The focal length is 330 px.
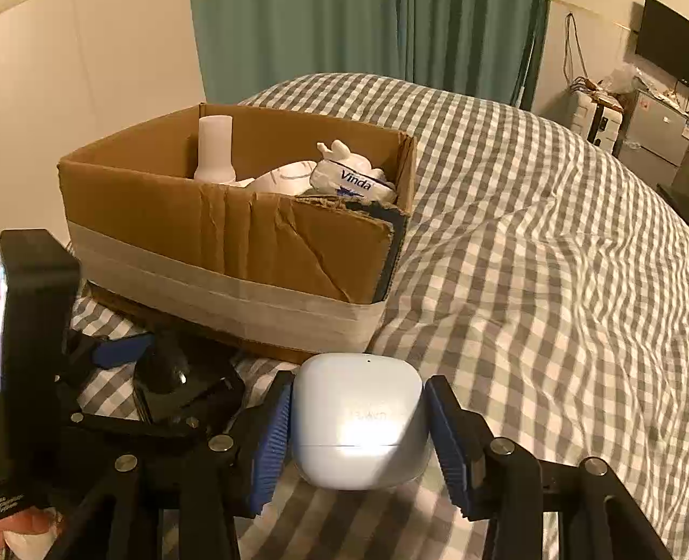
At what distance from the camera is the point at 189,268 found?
0.15m

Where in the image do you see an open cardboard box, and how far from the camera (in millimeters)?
(233, 236), 139 millimeters

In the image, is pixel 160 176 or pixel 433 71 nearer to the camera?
pixel 160 176

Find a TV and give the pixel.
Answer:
(684, 58)

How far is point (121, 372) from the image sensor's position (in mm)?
189

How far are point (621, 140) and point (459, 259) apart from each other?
5.734ft

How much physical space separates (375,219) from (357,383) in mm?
62

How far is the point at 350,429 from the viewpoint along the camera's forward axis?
0.09 meters

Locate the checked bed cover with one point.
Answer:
[577, 284]

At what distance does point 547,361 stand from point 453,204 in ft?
0.63

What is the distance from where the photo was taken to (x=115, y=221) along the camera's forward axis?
0.14 meters

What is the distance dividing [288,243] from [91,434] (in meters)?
0.13

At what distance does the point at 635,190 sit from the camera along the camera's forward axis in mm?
302

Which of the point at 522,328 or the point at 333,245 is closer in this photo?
the point at 333,245

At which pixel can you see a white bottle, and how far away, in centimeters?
[214,149], 26.5 centimeters

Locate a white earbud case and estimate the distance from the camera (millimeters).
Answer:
(357, 419), 94 millimeters

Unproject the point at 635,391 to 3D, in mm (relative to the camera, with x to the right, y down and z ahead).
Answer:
(232, 87, 177)

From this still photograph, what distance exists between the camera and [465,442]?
0.07 meters

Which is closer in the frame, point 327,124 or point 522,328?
point 522,328

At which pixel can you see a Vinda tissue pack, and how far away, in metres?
(351, 176), 0.190 metres

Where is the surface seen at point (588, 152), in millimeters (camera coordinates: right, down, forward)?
(314, -172, 324)

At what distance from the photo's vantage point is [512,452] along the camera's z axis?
65mm

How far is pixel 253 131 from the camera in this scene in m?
0.28
